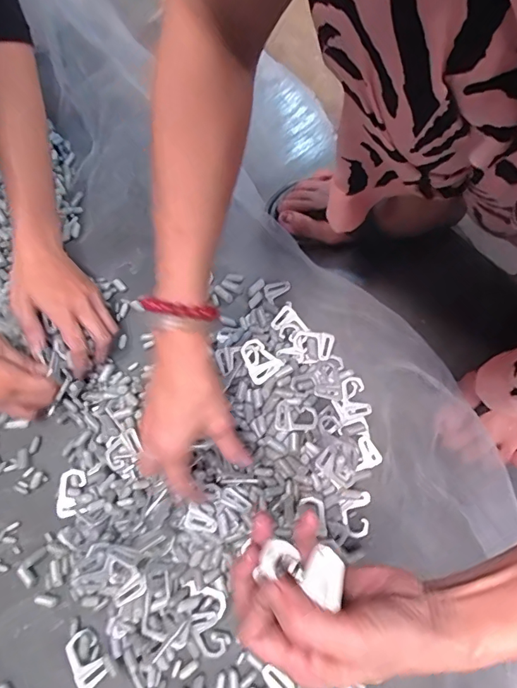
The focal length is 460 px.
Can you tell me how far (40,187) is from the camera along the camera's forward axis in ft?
1.645

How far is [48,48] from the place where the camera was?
563 mm

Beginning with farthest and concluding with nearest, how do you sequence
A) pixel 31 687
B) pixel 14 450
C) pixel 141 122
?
pixel 141 122 → pixel 14 450 → pixel 31 687

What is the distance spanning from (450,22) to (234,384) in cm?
34.2

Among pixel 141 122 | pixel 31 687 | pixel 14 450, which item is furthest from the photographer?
pixel 141 122

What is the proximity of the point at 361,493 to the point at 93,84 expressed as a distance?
23.10 inches

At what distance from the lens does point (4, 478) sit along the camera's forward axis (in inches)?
17.84

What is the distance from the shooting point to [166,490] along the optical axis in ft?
1.420

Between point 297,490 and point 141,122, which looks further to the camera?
point 141,122

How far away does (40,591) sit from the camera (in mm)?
417

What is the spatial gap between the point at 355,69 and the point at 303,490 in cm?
34.0

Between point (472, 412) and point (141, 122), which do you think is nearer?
point (472, 412)

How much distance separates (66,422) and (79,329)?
0.102 metres

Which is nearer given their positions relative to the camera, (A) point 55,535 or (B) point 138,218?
(A) point 55,535

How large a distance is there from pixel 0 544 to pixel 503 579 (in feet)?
1.376

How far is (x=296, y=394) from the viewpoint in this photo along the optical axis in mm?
456

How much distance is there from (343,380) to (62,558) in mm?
317

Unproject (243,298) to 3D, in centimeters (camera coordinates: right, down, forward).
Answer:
(-1.7, -5.2, 52.0)

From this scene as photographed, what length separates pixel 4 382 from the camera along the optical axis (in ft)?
1.386

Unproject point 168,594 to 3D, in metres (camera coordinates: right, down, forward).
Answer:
(-0.079, 0.220, 0.405)

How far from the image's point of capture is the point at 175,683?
15.56 inches

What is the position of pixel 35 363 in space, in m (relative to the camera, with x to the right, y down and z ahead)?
(-0.214, 0.018, 0.441)

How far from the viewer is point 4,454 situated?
0.463 m
